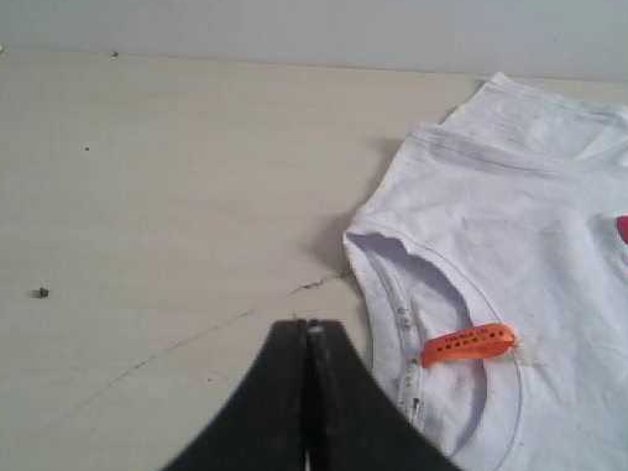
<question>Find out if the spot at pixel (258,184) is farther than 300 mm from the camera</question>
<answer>Yes.</answer>
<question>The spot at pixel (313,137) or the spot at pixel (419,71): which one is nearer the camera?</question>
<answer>The spot at pixel (313,137).</answer>
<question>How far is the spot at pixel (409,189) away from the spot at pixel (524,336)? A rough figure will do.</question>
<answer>157 mm.</answer>
